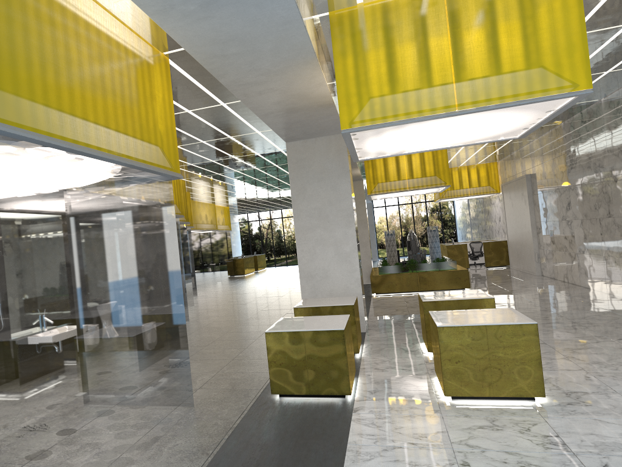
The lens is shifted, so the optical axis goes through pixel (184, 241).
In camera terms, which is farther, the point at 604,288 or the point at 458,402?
the point at 604,288

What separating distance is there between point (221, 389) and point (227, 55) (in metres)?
5.83

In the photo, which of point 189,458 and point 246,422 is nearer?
point 189,458

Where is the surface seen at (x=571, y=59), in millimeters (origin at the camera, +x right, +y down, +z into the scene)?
(4936, -2310, 6604)

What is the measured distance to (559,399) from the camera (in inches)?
293

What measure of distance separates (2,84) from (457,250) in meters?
30.3

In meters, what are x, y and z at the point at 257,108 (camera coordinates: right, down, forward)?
(1.48, -2.70, 10.54)

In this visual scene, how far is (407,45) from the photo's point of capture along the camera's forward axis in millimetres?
7282

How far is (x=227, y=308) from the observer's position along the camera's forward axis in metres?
22.0

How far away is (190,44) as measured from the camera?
273 inches

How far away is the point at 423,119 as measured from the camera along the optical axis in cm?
722

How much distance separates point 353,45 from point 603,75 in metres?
9.40

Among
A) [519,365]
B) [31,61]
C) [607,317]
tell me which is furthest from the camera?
[607,317]

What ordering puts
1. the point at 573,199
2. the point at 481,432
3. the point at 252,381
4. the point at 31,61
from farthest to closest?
the point at 573,199 > the point at 252,381 > the point at 481,432 > the point at 31,61

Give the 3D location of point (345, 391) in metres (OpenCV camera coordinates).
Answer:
(2.54, 2.38, 8.25)

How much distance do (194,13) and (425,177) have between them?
17.2m

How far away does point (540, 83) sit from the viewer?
6.73 m

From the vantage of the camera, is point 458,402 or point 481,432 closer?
point 481,432

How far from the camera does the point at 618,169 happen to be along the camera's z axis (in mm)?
14770

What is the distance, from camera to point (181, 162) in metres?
19.2

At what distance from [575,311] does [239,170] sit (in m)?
13.0

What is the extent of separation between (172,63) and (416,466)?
23.5ft

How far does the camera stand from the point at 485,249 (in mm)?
29075
